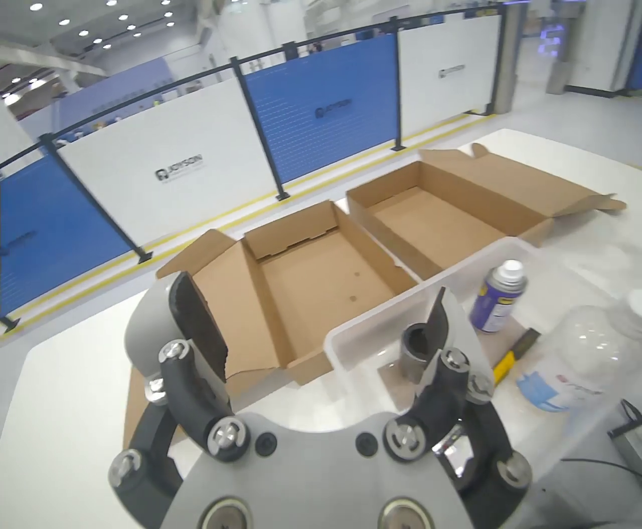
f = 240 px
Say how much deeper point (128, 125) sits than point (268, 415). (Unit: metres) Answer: 1.38 m
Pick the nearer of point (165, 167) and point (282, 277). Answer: point (282, 277)
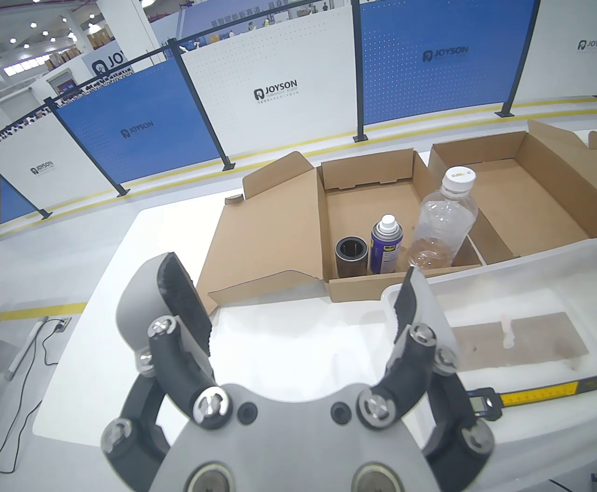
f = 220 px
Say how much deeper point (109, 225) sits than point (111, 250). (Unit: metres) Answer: 0.31 m
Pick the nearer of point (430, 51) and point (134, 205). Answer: point (430, 51)
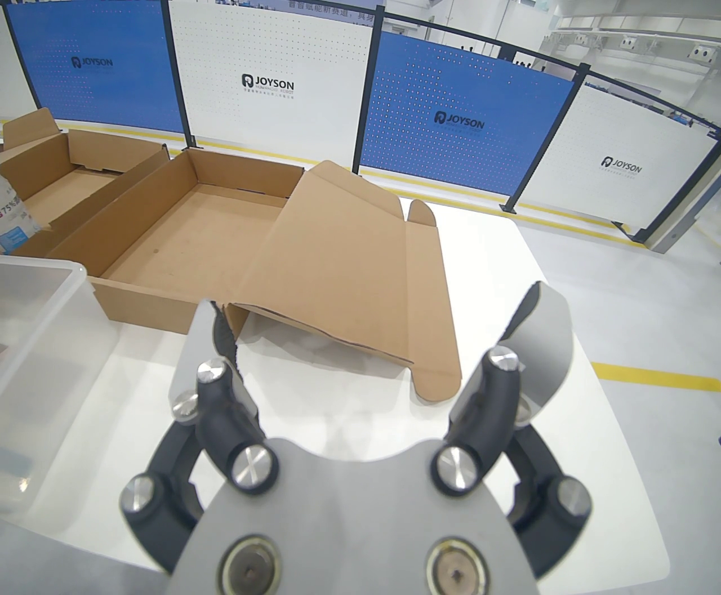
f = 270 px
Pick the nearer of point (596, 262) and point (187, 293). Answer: point (187, 293)
